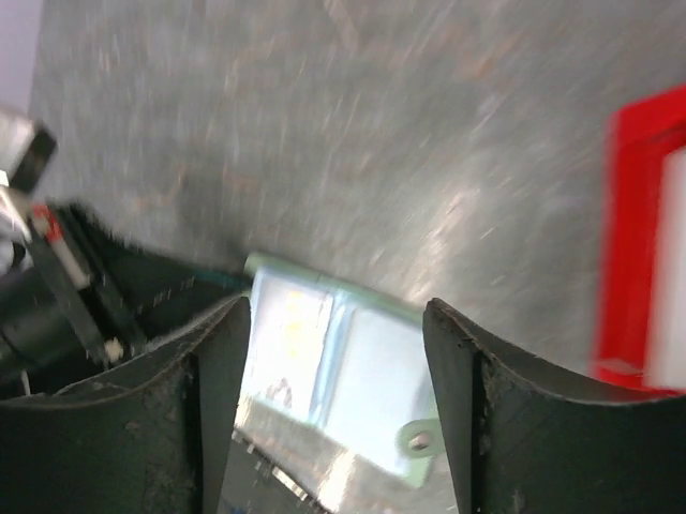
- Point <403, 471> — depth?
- 25.8 cm
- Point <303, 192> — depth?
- 28.4 cm
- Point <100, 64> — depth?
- 39.4 cm
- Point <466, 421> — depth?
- 10.1 cm
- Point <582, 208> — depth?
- 20.2 cm
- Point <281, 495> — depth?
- 31.1 cm
